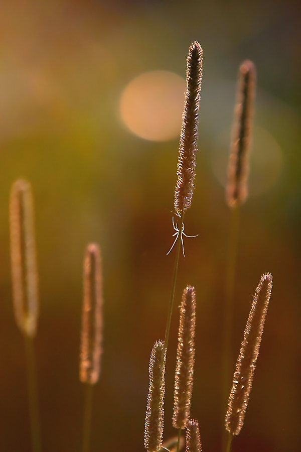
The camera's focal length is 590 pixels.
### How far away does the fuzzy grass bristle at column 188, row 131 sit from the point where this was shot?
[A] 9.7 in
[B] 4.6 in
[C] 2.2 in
A

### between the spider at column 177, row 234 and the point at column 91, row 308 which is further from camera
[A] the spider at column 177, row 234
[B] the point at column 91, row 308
B

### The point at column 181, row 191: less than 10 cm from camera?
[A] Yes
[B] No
B

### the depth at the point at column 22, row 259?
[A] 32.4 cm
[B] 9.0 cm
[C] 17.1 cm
A

